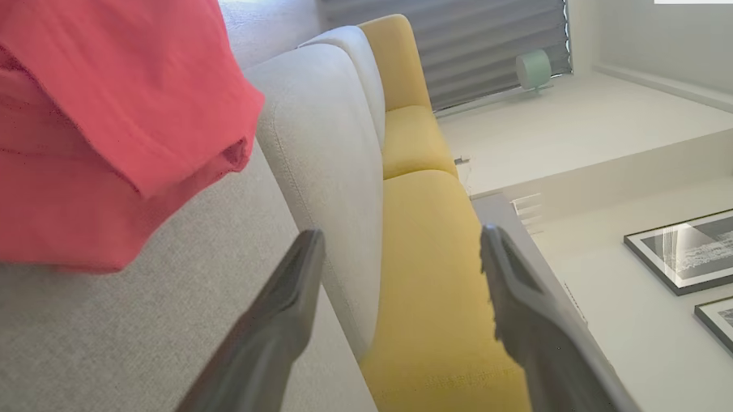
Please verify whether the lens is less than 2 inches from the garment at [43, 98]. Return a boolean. False
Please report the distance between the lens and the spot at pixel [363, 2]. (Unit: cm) I'd estimate 342.4 centimetres.
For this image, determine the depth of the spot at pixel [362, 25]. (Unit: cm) It's roughly 283.0 centimetres from the lens.
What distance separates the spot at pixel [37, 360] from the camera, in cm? 16.0 centimetres from the camera.
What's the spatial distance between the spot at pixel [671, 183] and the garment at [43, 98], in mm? 2565 millimetres
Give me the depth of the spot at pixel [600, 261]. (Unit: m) Its depth is about 1.728 metres.
